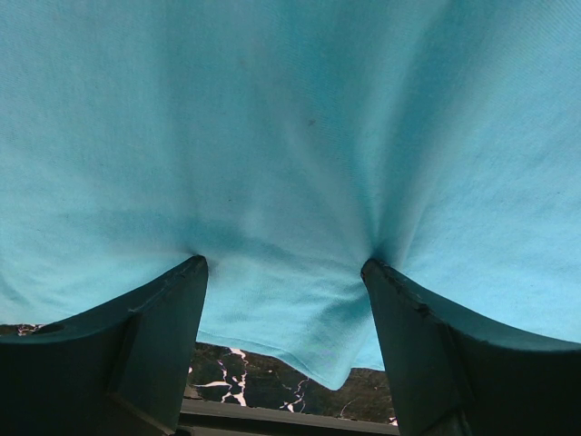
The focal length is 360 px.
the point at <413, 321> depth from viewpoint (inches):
3.9
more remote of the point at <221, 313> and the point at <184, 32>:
point at <221, 313>
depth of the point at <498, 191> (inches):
4.9
